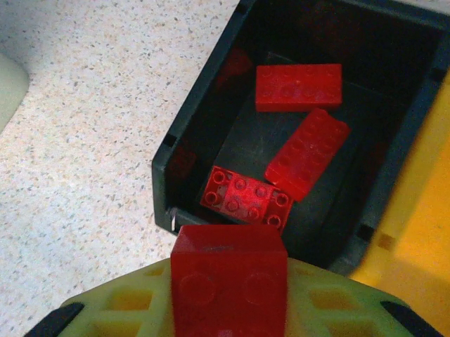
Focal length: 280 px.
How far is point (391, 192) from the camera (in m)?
0.133
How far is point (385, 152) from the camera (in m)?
0.142
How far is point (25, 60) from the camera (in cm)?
28.0
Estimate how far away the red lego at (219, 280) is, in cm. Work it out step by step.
Actual span ≈ 3.0 cm
Edge pixels: (171, 280), (286, 280)
Span in pixels = 286 - 171 = 115 px
Depth = focal length * actual span / span in pixels = 280 * 3.0 / 115 = 7.3 cm
